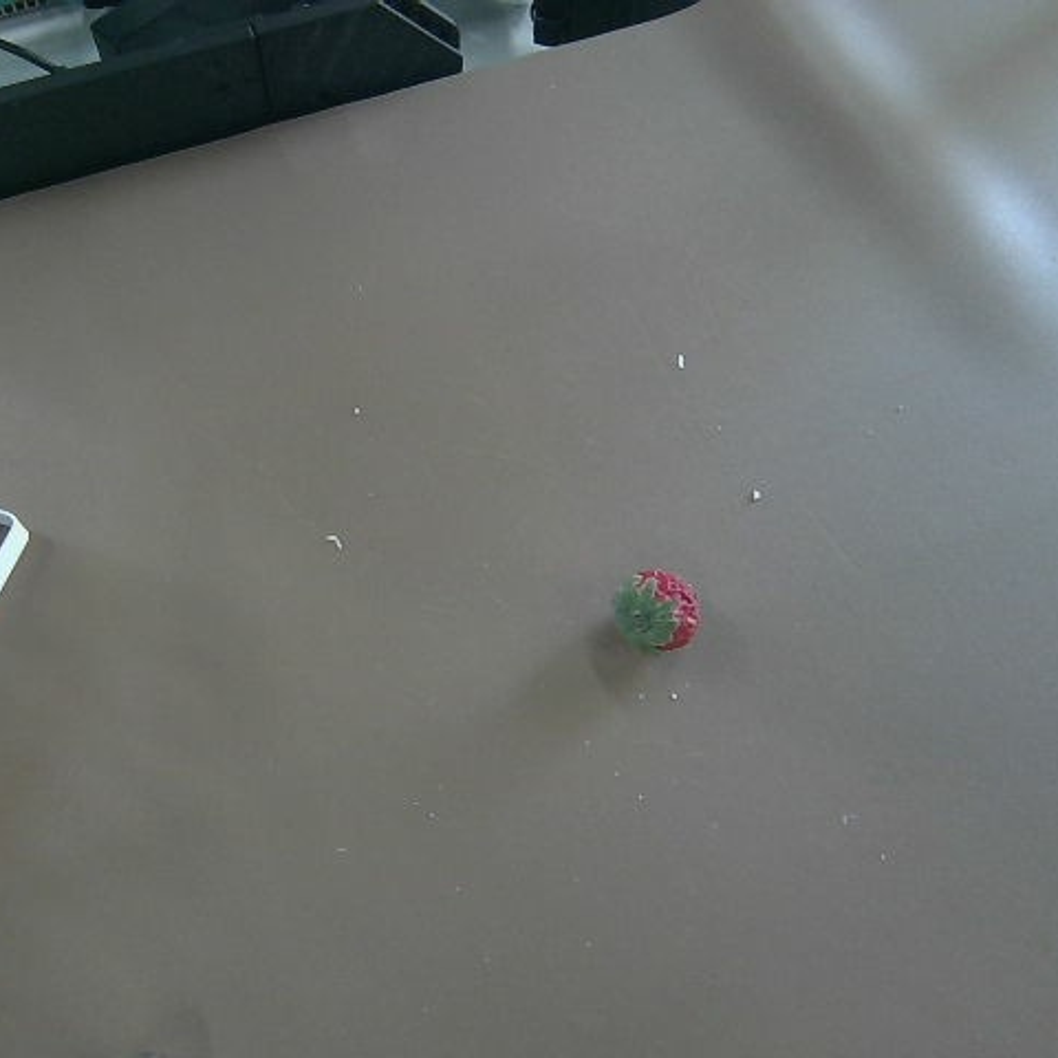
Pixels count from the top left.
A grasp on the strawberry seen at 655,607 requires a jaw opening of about 3.1 cm.
